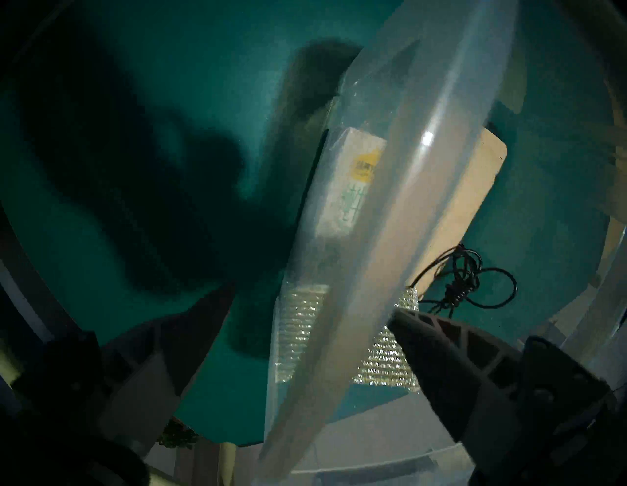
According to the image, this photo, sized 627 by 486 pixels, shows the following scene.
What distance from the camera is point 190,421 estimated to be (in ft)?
1.014

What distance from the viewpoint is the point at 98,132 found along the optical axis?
15.0cm

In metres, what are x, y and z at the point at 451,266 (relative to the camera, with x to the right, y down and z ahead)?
(0.150, 0.027, 0.243)

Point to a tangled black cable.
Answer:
[464, 283]

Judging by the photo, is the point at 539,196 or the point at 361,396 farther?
the point at 361,396

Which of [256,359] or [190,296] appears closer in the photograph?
[190,296]

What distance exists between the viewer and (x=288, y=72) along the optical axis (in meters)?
0.157

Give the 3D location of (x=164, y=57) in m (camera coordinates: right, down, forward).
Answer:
(-0.101, -0.128, 0.139)

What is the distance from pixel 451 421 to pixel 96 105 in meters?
0.269

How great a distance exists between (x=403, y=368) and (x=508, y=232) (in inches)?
8.06

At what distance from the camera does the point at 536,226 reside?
0.254 meters

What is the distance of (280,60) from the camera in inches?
6.00

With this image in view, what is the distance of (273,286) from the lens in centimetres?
22.9

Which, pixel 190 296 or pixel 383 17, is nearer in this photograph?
pixel 383 17

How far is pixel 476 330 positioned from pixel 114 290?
0.278 meters

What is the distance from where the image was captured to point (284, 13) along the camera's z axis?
13.9 cm

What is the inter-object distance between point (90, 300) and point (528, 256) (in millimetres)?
517

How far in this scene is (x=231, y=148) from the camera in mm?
172
